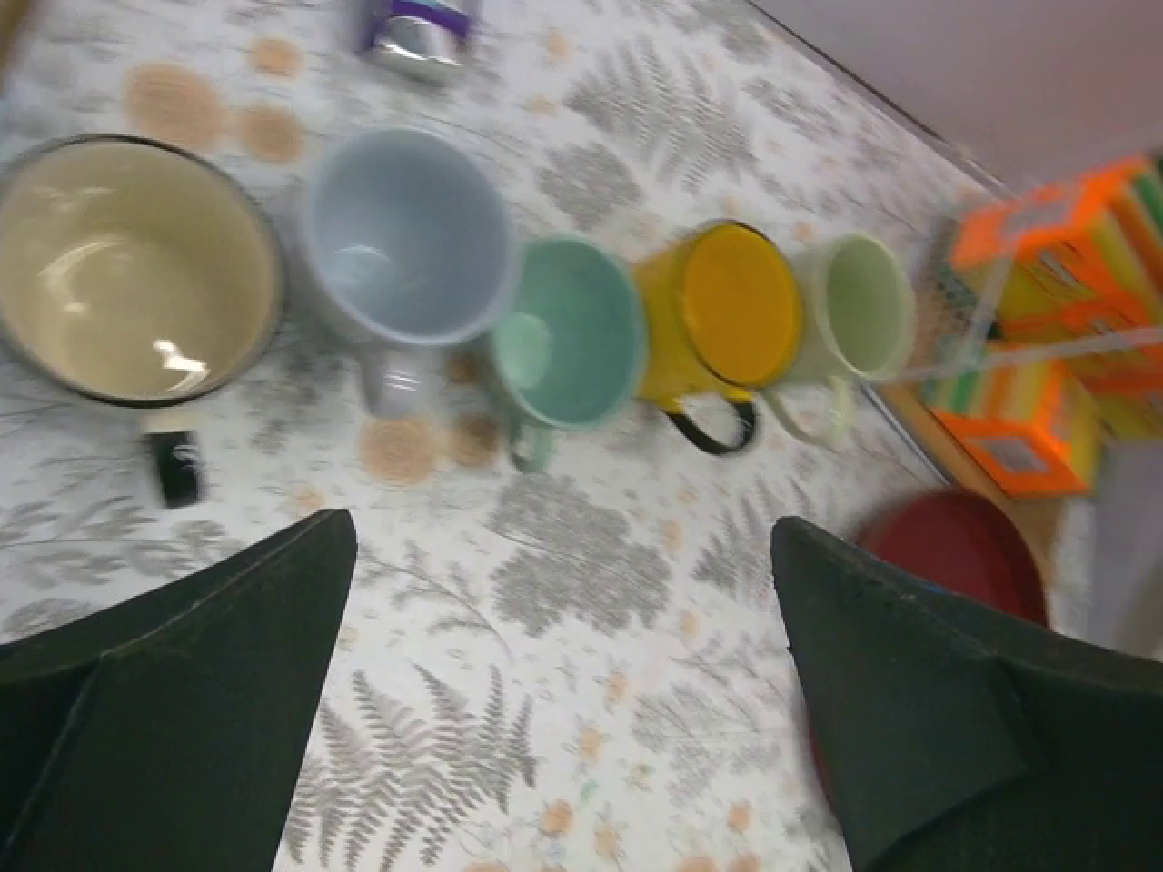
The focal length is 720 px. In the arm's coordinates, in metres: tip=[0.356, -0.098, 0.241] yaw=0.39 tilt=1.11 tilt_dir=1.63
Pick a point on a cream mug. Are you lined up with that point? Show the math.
Cream mug: pixel (858, 340)
Where the gripper would land if lowered straight down: (308, 532)
Offset right in the picture ≈ 0.311 m
Offset up in the picture ≈ 0.123 m
Picture right, in the arm's axes = (cos(yaw), sin(yaw)) = (cos(0.39), sin(0.39)) = (0.925, 0.380)
Picture up, in the arm's axes = (-sin(yaw), cos(yaw)) = (-0.380, 0.925)
Move = offset right * picture right + offset up * picture up = 0.311 * (0.925, 0.380) + 0.123 * (-0.380, 0.925) = (0.241, 0.232) m
Target = tip + move = (0.356, -0.098) + (0.241, 0.232) = (0.597, 0.134) m
Distance to move = sqrt(0.241^2 + 0.232^2) = 0.335 m
Lined up (within 0.02 m)? 0.335 >= 0.02, so no
